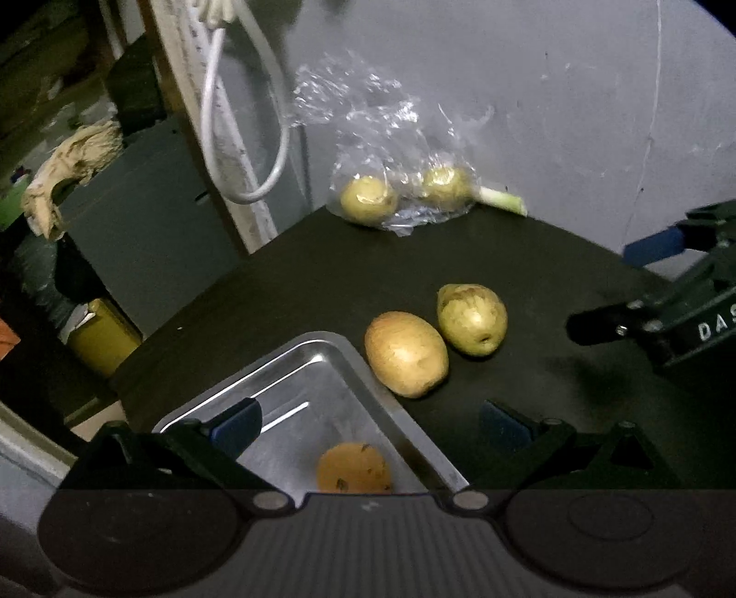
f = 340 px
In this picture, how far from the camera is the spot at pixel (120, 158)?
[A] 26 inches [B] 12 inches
[A]
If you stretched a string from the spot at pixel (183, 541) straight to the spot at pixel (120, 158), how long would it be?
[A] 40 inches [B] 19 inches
[A]
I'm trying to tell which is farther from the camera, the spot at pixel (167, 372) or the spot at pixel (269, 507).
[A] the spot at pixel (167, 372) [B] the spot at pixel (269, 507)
[A]
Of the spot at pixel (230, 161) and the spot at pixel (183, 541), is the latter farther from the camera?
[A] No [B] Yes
[A]
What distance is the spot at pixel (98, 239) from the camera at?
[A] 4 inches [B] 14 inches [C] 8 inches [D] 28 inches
[D]
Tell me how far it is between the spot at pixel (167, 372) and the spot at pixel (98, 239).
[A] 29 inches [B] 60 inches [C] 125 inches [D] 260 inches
[A]
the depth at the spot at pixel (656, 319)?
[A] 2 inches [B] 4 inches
[B]
